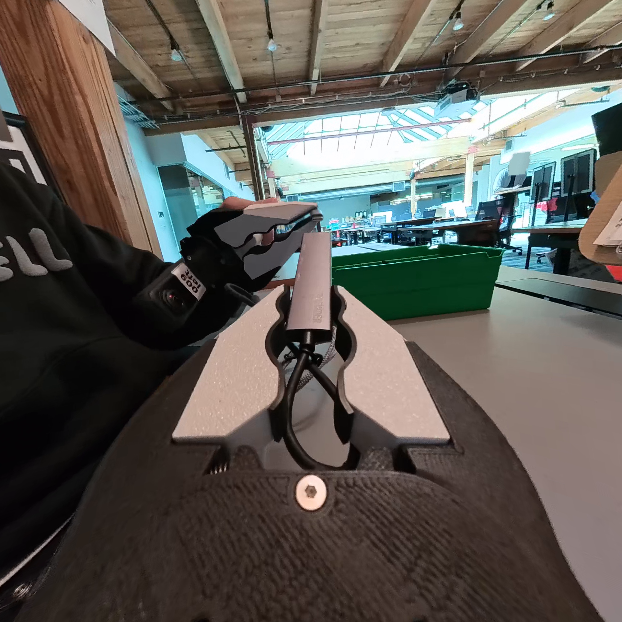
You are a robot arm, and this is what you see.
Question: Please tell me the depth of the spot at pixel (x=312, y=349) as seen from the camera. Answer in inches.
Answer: Approximately 4.6 inches.

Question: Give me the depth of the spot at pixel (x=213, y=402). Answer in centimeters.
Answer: 7.1 centimeters from the camera.

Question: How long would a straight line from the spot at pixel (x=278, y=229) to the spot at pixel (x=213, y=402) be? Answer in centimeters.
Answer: The distance is about 195.9 centimeters.

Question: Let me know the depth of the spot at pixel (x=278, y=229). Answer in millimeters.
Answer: 1916 millimeters or so.

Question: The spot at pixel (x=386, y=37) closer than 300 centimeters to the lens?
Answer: no

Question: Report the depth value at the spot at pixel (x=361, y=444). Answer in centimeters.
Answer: 7.4 centimeters, roughly.

